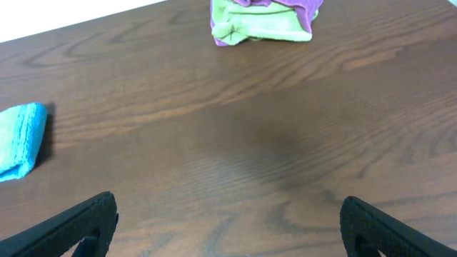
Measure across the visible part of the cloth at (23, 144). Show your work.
Physical span ≈ 12.0 cm
Endpoints: (23, 105), (23, 176)
Span in pixels = 176 − 105 = 71 px
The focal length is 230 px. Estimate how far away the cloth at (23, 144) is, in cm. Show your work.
Depth = focal length × physical span ÷ span in pixels = 230 × 12.0 ÷ 71 = 38.9 cm
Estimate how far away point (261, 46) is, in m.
0.45
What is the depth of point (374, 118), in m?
0.35
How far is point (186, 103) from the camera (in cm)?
40.3
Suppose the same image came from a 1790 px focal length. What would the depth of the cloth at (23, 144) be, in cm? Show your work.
Depth = focal length × physical span ÷ span in pixels = 1790 × 12.0 ÷ 71 = 302.5 cm
